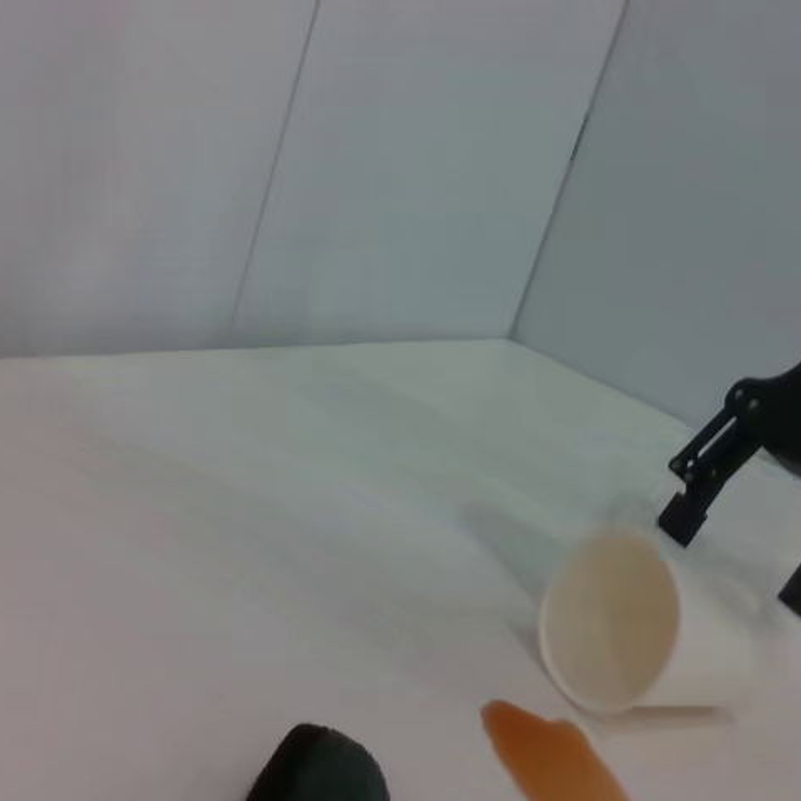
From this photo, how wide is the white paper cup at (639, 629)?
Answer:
My estimate is 8.5cm.
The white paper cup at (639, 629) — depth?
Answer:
Estimated at 40.9cm.
